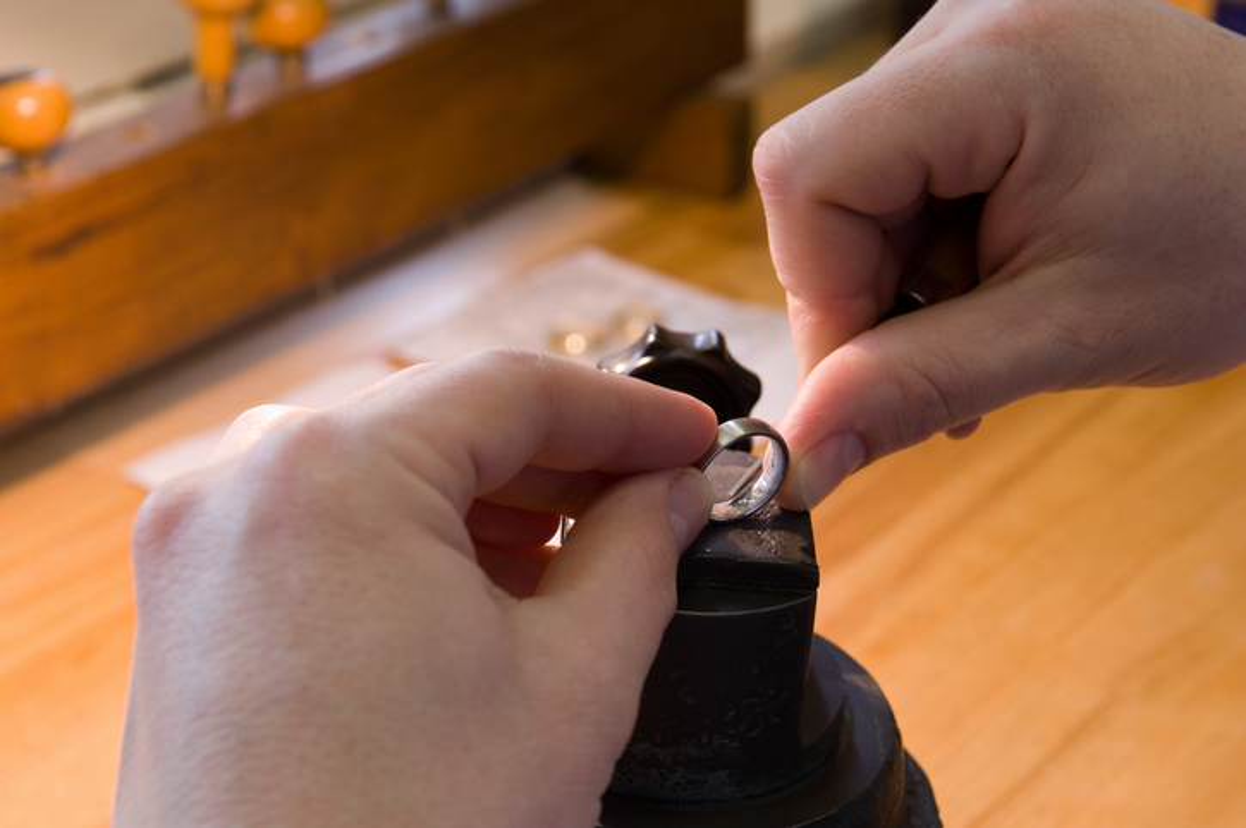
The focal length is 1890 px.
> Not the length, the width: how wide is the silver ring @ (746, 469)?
Approx. 2.2 cm.
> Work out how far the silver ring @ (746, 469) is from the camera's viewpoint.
Approx. 41.1 cm.
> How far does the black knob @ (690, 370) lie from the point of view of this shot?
Approx. 42.7 cm.
